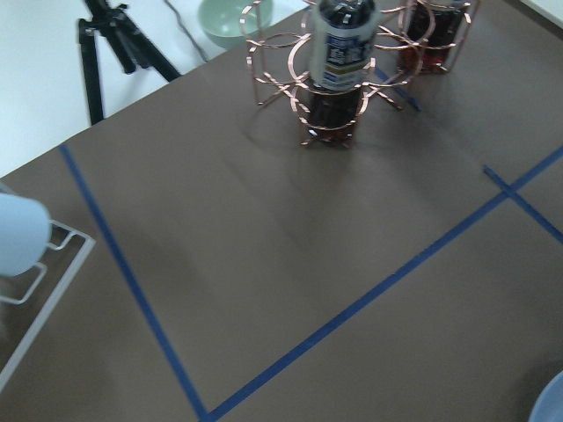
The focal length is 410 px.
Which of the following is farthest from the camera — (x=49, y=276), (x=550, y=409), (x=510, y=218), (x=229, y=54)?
(x=229, y=54)

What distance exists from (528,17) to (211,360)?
2.029 ft

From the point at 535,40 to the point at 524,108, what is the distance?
0.390 feet

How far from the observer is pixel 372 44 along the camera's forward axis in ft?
1.33

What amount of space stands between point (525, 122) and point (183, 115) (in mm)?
440

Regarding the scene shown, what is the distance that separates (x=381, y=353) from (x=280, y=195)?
0.21 meters

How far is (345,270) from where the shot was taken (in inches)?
17.69

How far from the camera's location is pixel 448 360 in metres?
0.40

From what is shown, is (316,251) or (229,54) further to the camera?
(229,54)

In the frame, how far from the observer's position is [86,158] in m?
0.55

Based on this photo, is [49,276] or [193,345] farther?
[49,276]

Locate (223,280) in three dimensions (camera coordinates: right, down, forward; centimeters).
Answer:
(-6.6, 7.6, 45.9)

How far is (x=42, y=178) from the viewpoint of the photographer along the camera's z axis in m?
0.54

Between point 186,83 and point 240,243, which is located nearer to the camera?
point 240,243

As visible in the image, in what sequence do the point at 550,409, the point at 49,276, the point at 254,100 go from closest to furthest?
the point at 550,409
the point at 49,276
the point at 254,100

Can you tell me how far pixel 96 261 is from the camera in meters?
0.48

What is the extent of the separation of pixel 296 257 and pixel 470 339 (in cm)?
19.5

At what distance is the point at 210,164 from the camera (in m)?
0.53

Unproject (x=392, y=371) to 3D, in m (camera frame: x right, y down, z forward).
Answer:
(0.109, 0.156, 0.404)

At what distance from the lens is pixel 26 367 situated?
440 millimetres

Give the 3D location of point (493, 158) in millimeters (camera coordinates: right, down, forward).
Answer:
(253, -65, 487)

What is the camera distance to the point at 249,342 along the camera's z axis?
0.43m

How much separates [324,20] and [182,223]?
27.4cm
